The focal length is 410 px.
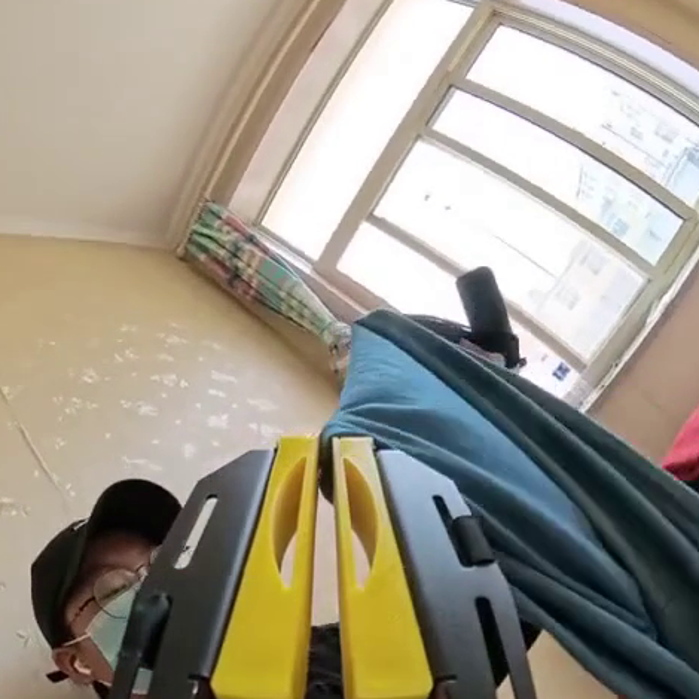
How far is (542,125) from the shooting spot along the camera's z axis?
1.800 m

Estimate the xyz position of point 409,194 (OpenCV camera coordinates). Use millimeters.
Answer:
(312, -808, 2108)

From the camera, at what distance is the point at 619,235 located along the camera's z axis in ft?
5.378

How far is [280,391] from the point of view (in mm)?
1571

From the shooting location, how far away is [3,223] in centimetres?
154.4

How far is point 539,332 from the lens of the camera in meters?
1.768

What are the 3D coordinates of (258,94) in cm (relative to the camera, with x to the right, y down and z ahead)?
(-45.9, -141.9, 207.4)

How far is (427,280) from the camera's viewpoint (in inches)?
80.71

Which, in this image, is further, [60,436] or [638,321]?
[638,321]

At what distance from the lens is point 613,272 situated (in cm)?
165.1

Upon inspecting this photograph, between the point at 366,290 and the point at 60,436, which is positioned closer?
the point at 60,436

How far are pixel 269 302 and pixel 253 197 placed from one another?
775 millimetres

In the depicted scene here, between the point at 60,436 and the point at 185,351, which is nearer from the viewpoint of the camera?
the point at 60,436

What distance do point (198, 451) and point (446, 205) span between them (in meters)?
1.656

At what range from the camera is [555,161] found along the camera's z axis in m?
1.777

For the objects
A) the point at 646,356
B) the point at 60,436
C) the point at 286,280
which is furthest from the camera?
the point at 286,280

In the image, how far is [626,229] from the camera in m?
1.623

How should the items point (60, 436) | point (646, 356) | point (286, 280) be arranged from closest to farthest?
point (60, 436) → point (646, 356) → point (286, 280)

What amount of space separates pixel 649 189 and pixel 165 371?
212.6 centimetres

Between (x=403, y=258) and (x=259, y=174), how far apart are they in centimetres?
97.0

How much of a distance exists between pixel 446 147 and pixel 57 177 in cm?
190.1

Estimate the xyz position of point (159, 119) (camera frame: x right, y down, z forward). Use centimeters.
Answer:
(-94.4, -125.9, 192.5)

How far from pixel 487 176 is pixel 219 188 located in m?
1.429
